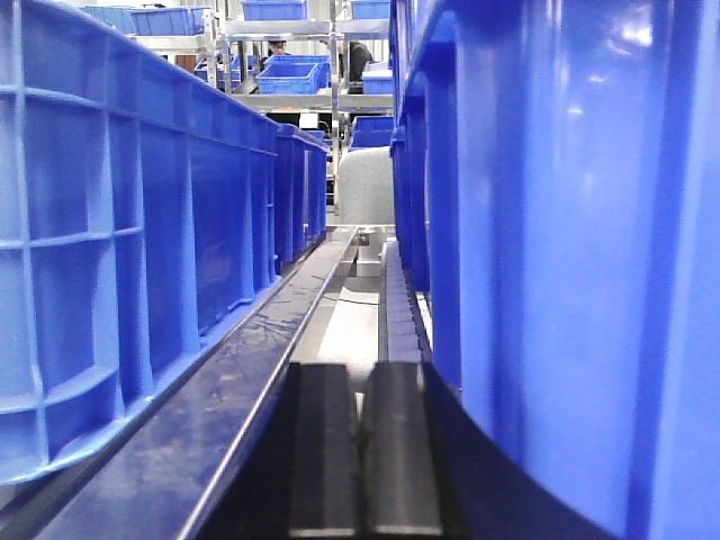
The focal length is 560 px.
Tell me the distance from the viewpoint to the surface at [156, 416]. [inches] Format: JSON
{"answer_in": 9.4}
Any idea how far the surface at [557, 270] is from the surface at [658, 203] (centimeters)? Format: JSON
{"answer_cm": 2.7}
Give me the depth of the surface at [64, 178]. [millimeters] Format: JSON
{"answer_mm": 212}
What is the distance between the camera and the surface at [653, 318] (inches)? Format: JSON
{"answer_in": 5.3}
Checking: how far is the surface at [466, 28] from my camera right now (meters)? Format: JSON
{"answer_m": 0.157}
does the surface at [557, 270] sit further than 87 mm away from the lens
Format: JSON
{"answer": true}
